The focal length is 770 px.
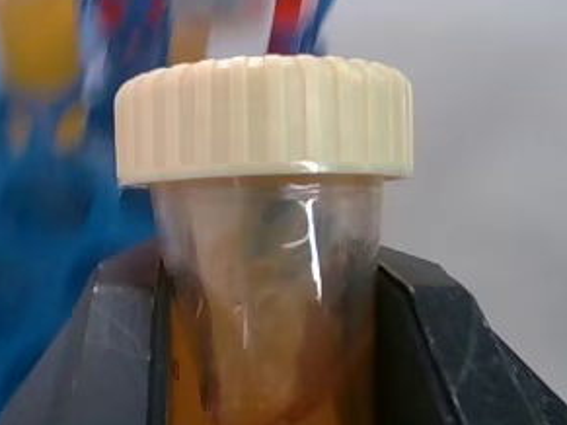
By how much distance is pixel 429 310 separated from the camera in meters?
0.080

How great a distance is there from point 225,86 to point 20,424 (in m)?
0.037

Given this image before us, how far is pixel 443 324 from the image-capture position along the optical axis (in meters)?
0.078

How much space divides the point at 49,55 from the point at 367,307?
18.2 centimetres

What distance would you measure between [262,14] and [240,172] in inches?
5.63

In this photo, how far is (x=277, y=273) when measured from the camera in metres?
0.080

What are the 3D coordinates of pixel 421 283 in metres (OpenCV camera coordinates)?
(0.014, 0.008, 0.084)

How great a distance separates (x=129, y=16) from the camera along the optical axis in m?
0.284

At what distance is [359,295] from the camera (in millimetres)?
84

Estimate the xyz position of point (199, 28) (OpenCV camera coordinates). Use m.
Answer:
(-0.023, -0.050, 0.210)

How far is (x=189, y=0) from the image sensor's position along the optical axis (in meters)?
0.203

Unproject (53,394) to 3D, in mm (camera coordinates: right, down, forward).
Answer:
(-20, 16, 66)

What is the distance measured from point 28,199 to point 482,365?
176mm

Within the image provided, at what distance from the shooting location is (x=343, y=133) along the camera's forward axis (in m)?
0.078

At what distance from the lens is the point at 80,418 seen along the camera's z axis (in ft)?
0.202

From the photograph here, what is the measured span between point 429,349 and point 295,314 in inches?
0.55

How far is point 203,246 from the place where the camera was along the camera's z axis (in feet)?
0.265

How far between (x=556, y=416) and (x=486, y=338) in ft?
0.034
